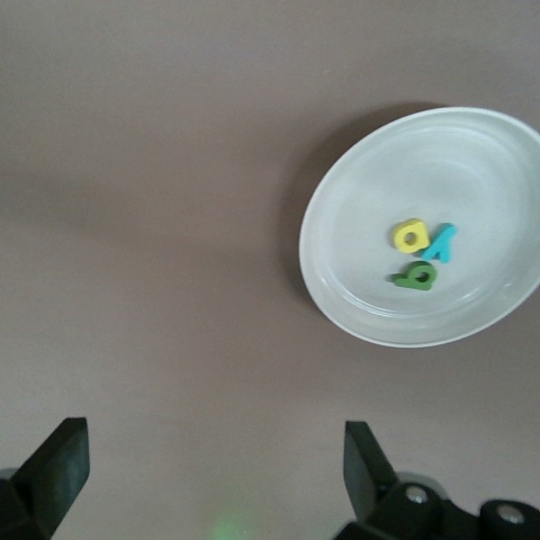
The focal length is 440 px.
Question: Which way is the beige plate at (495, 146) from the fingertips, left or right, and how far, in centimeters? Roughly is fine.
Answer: 19 cm to the right, roughly.

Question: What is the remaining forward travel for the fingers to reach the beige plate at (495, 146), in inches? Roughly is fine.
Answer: Approx. 6 in.

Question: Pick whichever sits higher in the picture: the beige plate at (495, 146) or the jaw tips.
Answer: In the picture, the beige plate at (495, 146) appears higher than the jaw tips.

